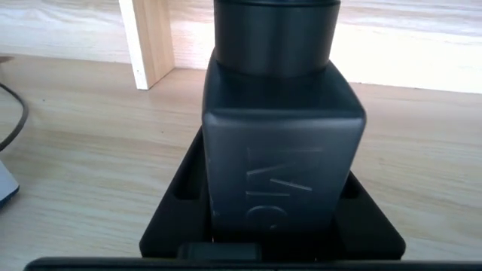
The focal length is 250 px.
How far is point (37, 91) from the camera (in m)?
0.348
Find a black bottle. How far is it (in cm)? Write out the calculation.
Position in the image: (285, 119)
Endpoints: (202, 117), (365, 117)
Size in the image = 365 - 202 = 163 px
Physical size ≈ 3.6 cm
Depth = focal length · physical size / size in the image = 250 · 3.6 / 163 = 5.5 cm
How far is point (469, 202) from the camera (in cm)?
19.3
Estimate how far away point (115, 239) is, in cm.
16.0
